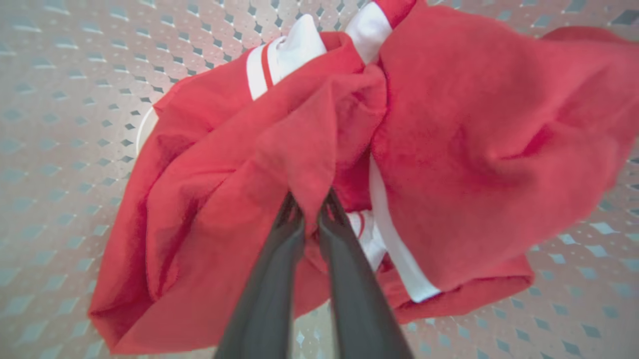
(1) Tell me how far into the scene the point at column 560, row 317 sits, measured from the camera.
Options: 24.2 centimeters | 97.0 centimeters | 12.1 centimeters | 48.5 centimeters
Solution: 12.1 centimeters
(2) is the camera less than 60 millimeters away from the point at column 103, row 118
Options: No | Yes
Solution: No
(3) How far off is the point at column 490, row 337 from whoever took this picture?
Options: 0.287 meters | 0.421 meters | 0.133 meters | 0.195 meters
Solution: 0.133 meters
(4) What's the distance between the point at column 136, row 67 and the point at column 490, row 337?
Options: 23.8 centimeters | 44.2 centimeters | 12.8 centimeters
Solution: 23.8 centimeters
